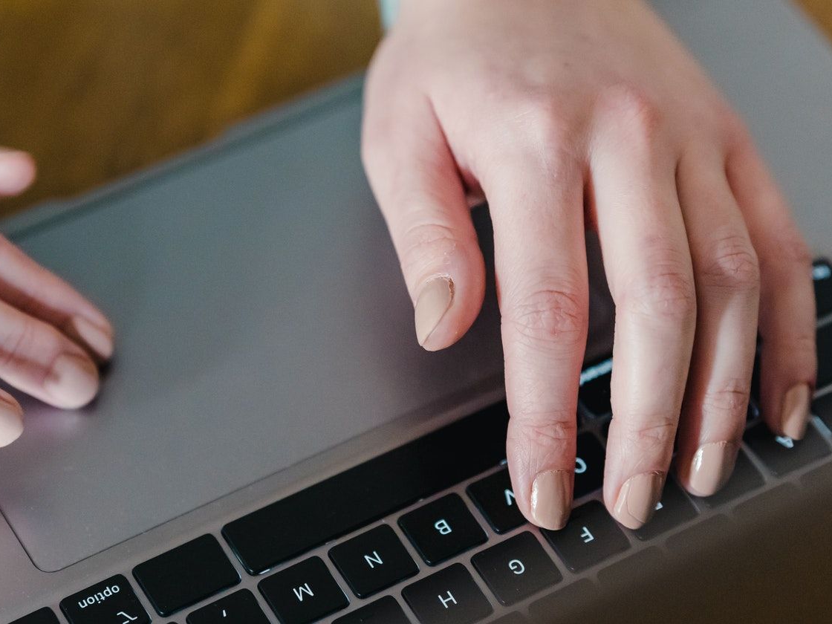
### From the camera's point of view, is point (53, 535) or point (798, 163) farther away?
point (798, 163)

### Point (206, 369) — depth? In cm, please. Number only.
38.3

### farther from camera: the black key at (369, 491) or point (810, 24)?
point (810, 24)

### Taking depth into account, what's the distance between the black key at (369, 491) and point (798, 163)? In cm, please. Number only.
15.8

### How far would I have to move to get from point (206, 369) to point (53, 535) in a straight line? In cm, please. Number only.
6.0

